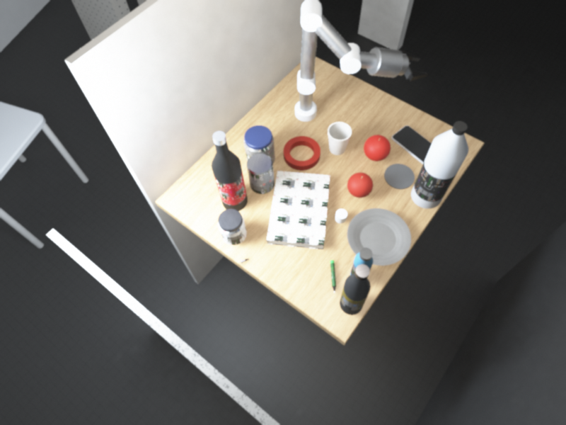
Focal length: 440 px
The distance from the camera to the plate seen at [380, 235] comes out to 4.0 ft.
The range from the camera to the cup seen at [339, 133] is 4.5 ft.
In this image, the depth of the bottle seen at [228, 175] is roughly 3.7 ft.
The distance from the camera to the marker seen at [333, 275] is 3.8 ft.
